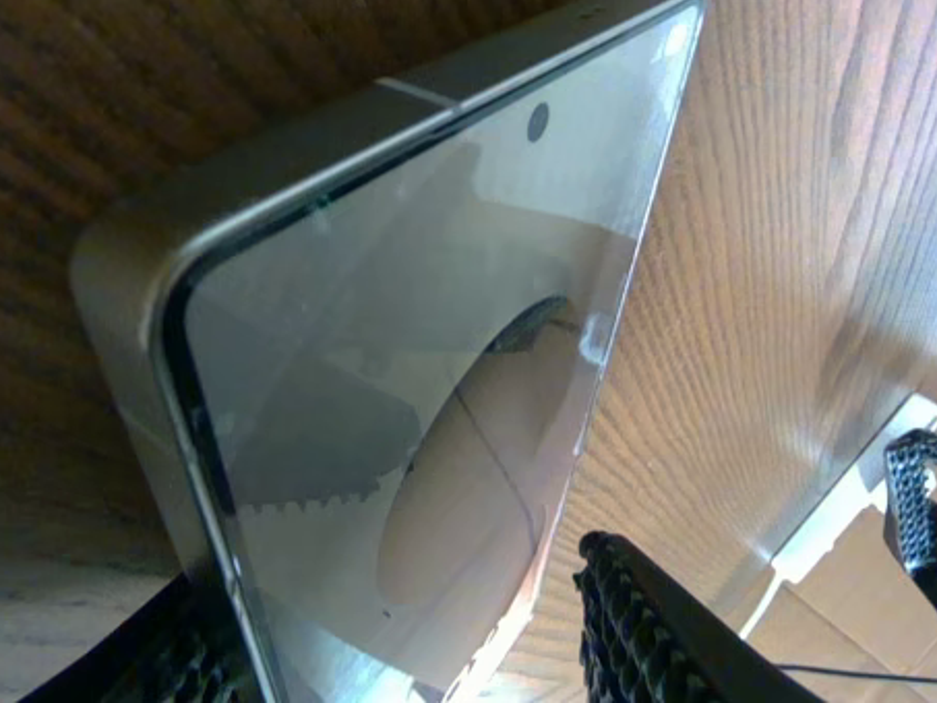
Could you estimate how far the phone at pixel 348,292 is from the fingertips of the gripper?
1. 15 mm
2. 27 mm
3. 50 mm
3. 50 mm
